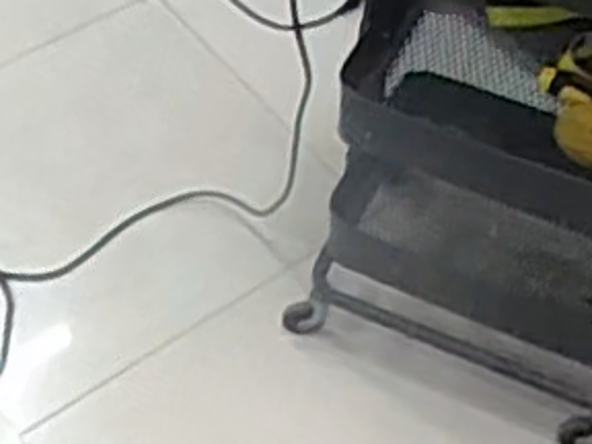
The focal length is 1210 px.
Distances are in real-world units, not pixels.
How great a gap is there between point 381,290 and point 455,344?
117mm

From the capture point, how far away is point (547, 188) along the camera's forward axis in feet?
4.093

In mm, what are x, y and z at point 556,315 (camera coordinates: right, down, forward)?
(332, 119, 1549)

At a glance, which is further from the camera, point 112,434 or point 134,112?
point 134,112

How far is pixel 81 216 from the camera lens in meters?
1.800

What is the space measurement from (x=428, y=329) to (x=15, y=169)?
682 mm

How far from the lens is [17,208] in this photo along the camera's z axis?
1.793 m

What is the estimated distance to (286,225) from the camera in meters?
1.780

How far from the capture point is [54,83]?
1902 mm

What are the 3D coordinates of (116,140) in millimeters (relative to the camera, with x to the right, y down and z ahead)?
(-278, -126, 1862)

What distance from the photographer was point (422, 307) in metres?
1.575

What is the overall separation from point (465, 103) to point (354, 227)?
9.74 inches

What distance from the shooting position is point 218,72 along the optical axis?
1.980 meters

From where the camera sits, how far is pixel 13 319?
172.7cm

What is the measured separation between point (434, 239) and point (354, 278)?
0.122 m

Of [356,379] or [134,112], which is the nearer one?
[356,379]

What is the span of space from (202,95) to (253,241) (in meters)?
0.298

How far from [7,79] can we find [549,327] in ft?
3.038

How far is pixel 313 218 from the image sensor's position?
176.9 cm

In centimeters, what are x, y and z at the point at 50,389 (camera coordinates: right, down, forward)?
(-34.0, 23.1, 169.7)

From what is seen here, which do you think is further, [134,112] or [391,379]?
[134,112]
